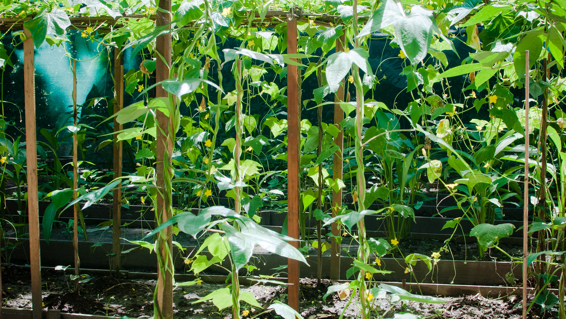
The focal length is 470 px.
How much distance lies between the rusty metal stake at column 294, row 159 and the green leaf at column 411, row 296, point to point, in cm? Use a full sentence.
The direct distance between the rusty metal stake at column 294, row 159 and the green leaf at column 411, row 296 works out to 128.4 centimeters.
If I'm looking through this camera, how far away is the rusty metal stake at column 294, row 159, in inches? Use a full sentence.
Along the camera's viewing axis, the rusty metal stake at column 294, row 159 is 119.9 inches out.
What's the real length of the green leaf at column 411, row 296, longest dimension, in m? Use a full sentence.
The overall length of the green leaf at column 411, row 296 works out to 0.298 meters.
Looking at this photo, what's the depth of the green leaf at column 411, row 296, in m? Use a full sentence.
The range from the camera to the green leaf at column 411, row 296 is 1.994 meters.
